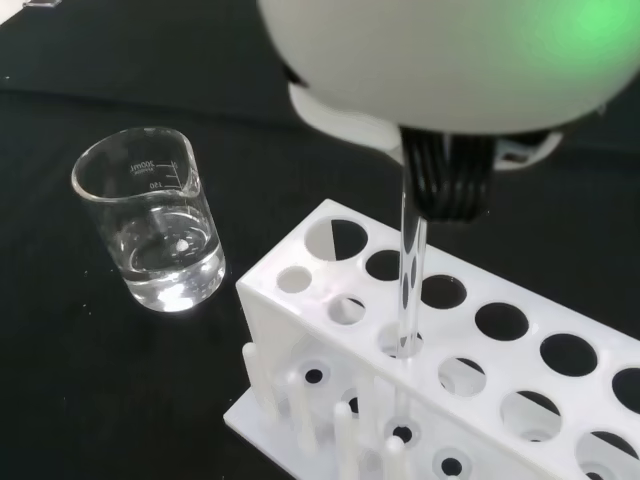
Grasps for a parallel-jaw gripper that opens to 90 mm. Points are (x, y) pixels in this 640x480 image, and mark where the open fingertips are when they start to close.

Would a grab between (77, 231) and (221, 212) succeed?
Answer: Yes

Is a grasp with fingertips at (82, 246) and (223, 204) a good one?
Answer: Yes

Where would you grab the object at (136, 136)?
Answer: [[71, 228], [219, 175]]

